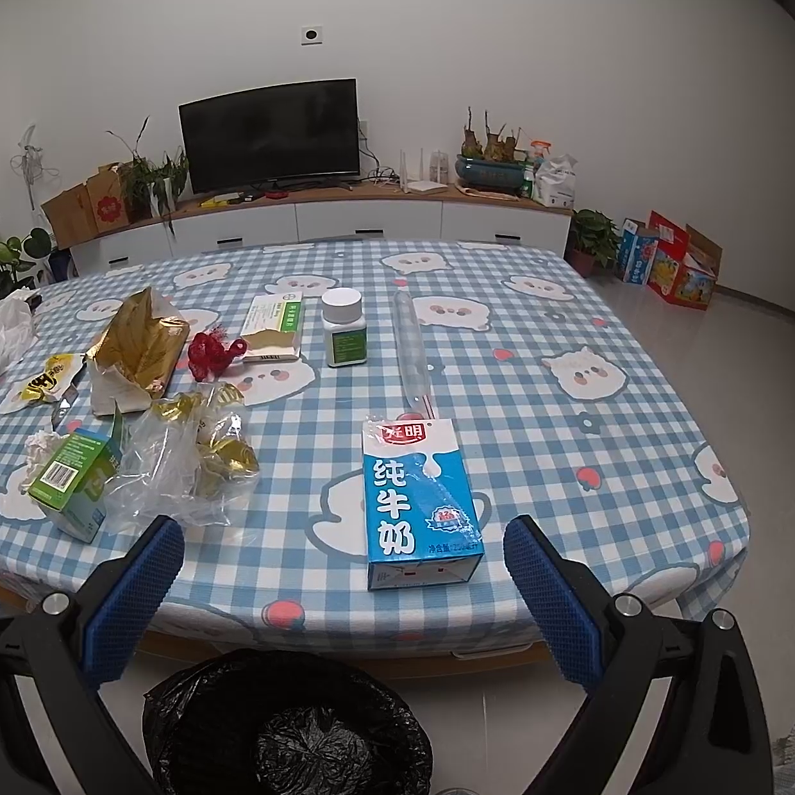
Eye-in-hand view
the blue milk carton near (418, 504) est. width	0.064 metres.
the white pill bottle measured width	0.038 metres.
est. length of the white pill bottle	0.074 metres.
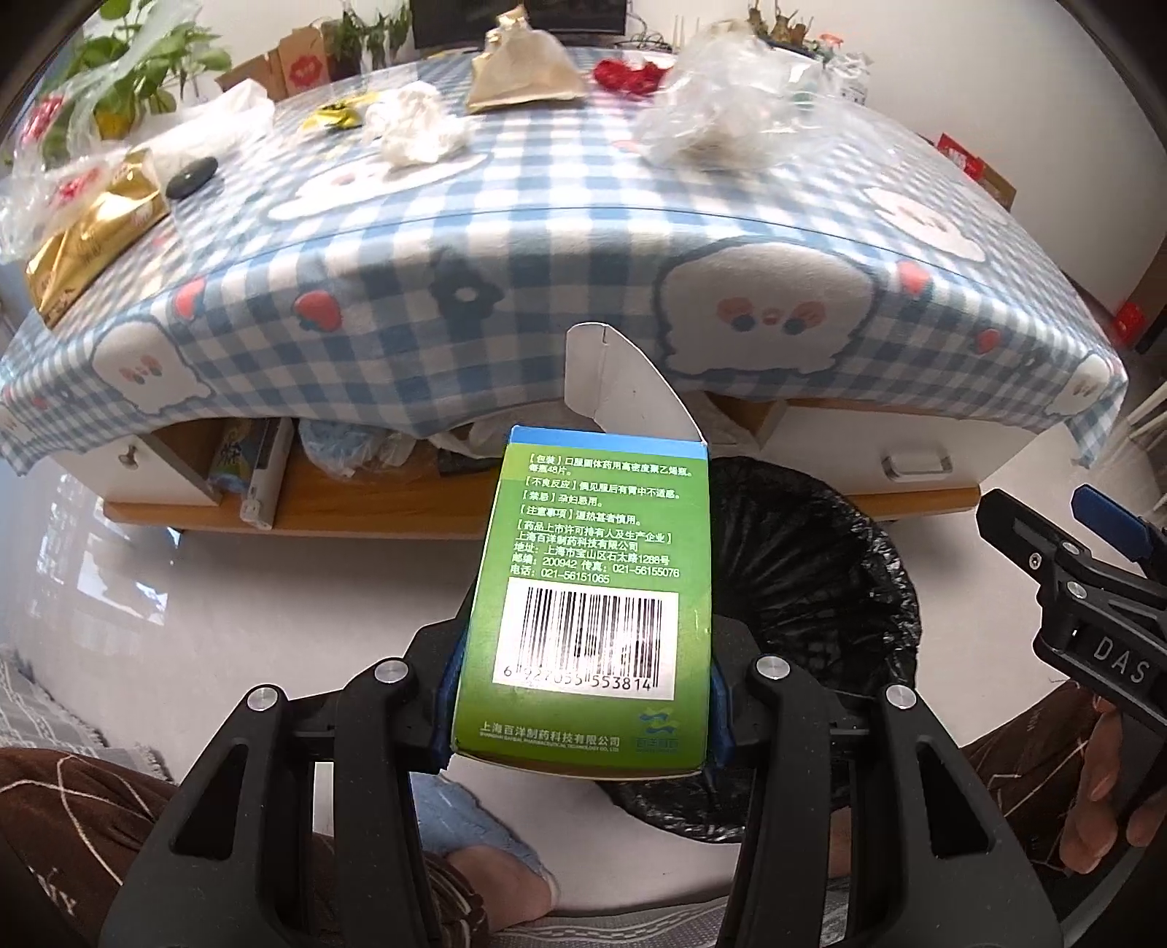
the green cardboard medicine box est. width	0.045 metres.
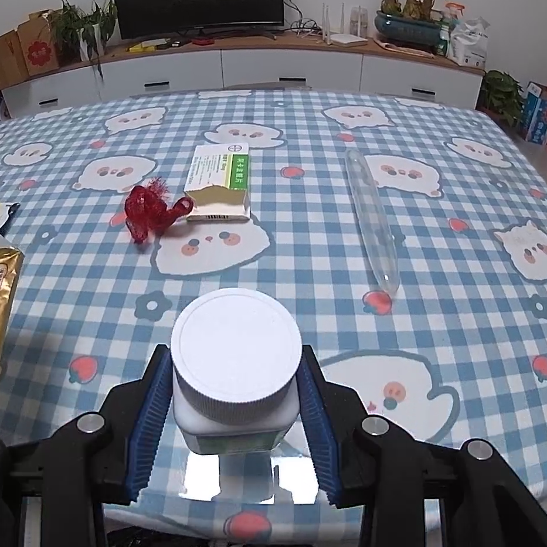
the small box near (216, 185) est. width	0.060 metres.
